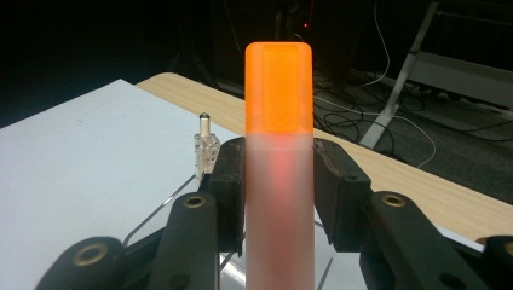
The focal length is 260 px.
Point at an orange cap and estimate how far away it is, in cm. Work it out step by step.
Pixel: (278, 61)
Edge pixels: (278, 42), (278, 132)
Size in the image = 132 - 42 = 90 px
True size: about 2.9 cm
Distance from the camera = focal length * true size / size in the image = 260 * 2.9 / 90 = 8.4 cm
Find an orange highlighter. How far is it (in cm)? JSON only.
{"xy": [280, 268], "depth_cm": 8.5}
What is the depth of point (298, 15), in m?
1.779
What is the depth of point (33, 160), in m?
0.293
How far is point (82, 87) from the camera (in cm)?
99.6
